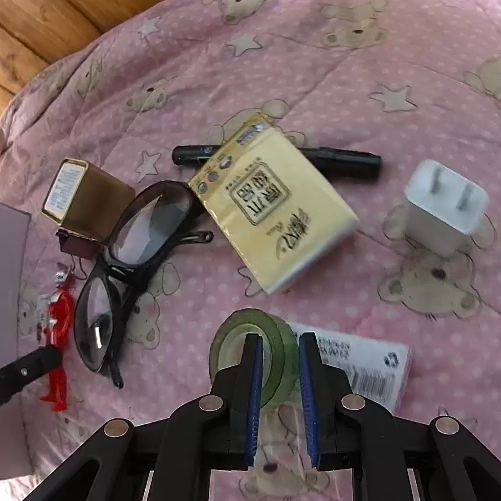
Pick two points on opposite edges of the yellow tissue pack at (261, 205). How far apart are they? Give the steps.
True size ~ 5.2 cm
Edges: (224, 235), (313, 165)
Size in pixels = sqrt((313 - 224)**2 + (235 - 165)**2) = 113 px
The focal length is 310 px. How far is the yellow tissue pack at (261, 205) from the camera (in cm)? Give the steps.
Distance = focal length * true size / size in pixels = 310 * 5.2 / 113 = 14.3 cm
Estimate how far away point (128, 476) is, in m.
0.053
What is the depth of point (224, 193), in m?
0.144
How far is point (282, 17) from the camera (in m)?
0.193
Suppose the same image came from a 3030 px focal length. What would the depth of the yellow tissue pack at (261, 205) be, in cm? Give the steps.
Distance = focal length * true size / size in pixels = 3030 * 5.2 / 113 = 139.4 cm
